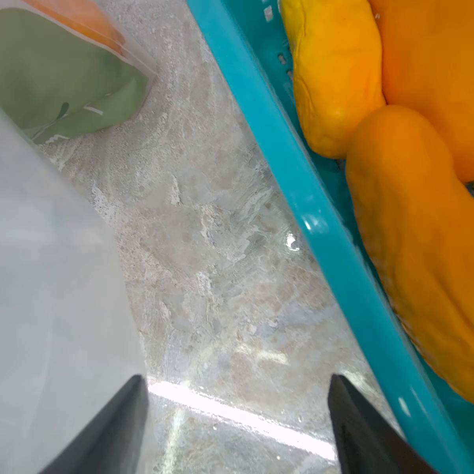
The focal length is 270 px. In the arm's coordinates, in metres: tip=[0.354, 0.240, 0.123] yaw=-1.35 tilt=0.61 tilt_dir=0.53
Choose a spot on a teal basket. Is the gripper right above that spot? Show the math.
Teal basket: at (236, 30)
Where the gripper would land: (273, 326)
Gap right in the picture ≈ -0.004 m
Gap up in the picture ≈ 0.135 m
Picture right, in the arm's axes = (cos(yaw), sin(yaw)) = (cos(-1.35), sin(-1.35)) = (0.219, -0.976)
Picture up, in the arm's axes = (-sin(yaw), cos(yaw)) = (0.976, 0.219)
Move = gap right · picture right + gap up · picture up = -0.004 · (0.219, -0.976) + 0.135 · (0.976, 0.219) = (0.131, 0.033) m
Goal = tip + move = (0.354, 0.240) + (0.131, 0.033) = (0.485, 0.273) m
Distance to move = √(0.131² + 0.033²) = 0.135 m
Lined up (within 0.02 m)? 0.135 ≥ 0.02, so no
